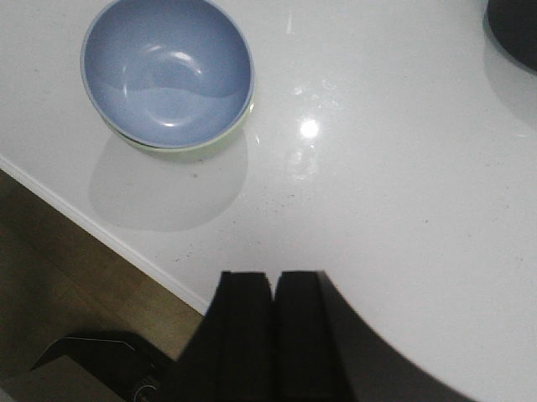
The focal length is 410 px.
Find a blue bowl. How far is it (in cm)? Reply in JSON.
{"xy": [166, 66], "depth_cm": 38.5}
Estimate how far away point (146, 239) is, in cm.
35.4
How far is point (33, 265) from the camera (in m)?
1.131
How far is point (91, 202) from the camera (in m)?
0.366
